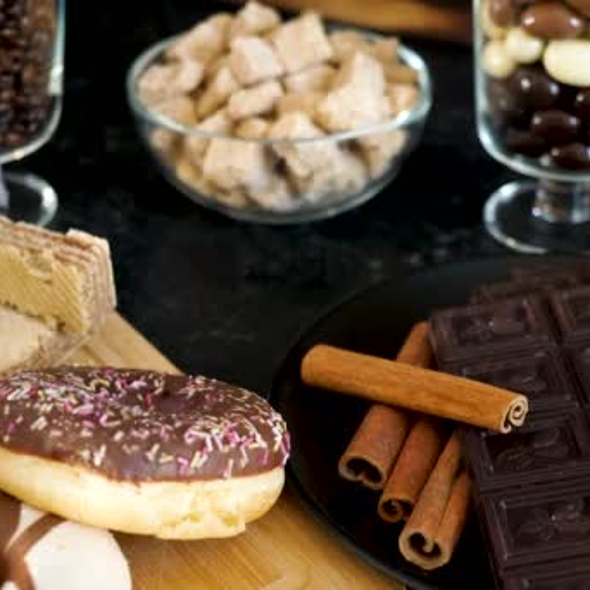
Camera distance of the clear glass bowl located at [275, 157] (mm)?
=> About 701 millimeters.
Is the cinnamon stick located at [413, 389] out past 400 millimeters from the camera?
=> Yes.
distance camera the spot at pixel [37, 483]
(in mm)
=> About 536 millimeters.
Say the depth of the spot at pixel [114, 468]. (in mm)
=> About 530 millimeters.
the spot at pixel [119, 383] vs the spot at pixel [558, 194], which is further away
=> The spot at pixel [558, 194].
How distant is the clear glass bowl located at [275, 157] from the cinnamon stick located at [413, 389] (mm)?
=> About 145 millimeters.
